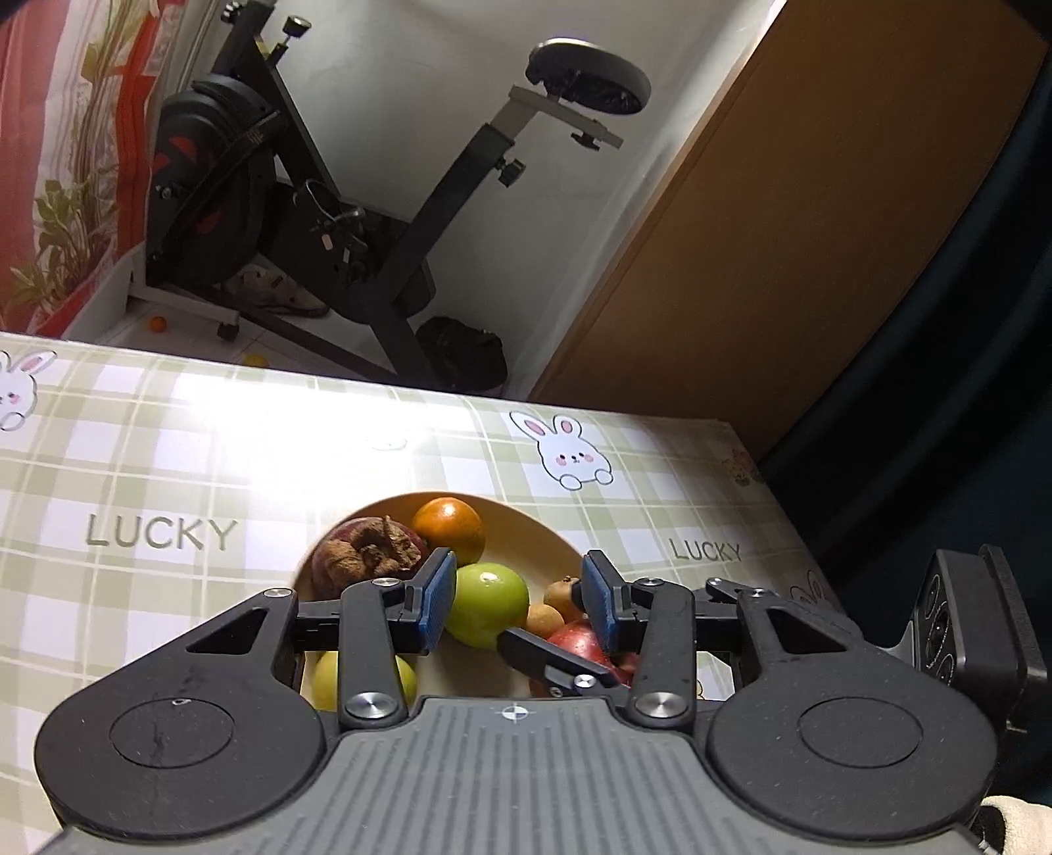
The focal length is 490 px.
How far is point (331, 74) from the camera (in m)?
0.856
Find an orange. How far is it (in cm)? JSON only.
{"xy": [447, 521], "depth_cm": 25.6}
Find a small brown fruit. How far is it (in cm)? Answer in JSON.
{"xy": [557, 595], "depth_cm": 28.1}
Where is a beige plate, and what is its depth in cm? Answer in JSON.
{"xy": [520, 544], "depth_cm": 30.3}
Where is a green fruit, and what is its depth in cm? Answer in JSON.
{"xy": [491, 601], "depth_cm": 23.2}
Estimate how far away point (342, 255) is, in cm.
90.4
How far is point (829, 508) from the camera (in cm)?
53.5
